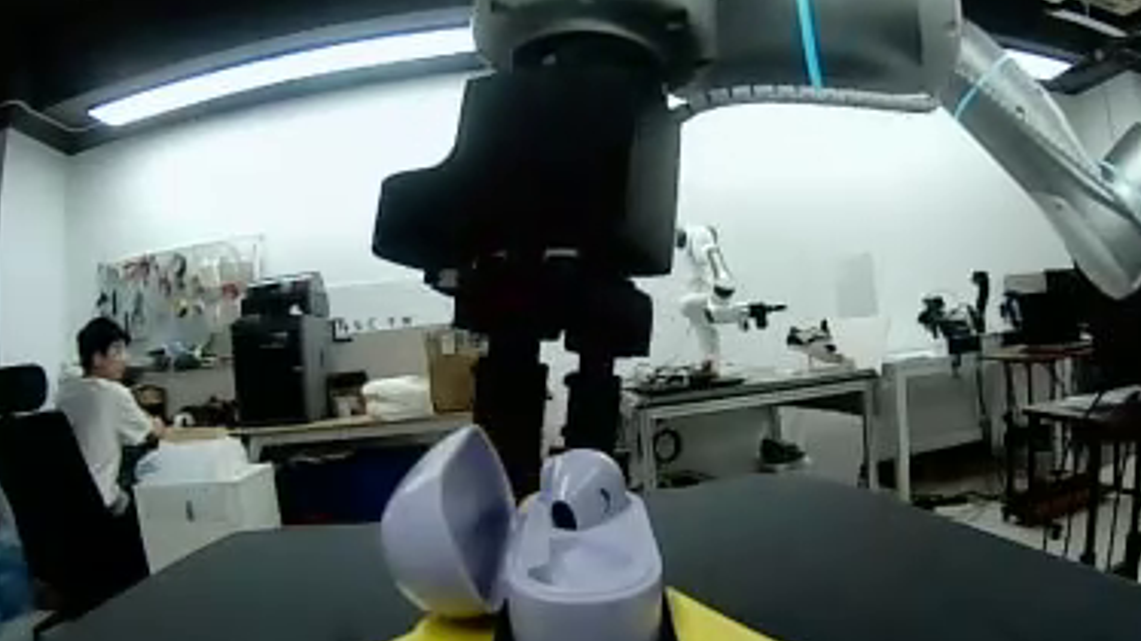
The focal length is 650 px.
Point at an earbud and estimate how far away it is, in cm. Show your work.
Location: (584, 486)
Edge pixels: (545, 503), (621, 472)
Apparent span = √((621 - 545)² + (503 - 472)²) = 82 px
True span ≈ 1.5 cm
Distance from the camera = focal length · true span / apparent span = 650 · 1.5 / 82 = 11.9 cm
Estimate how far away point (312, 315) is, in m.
2.669
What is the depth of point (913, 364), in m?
2.642
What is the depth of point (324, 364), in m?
2.756
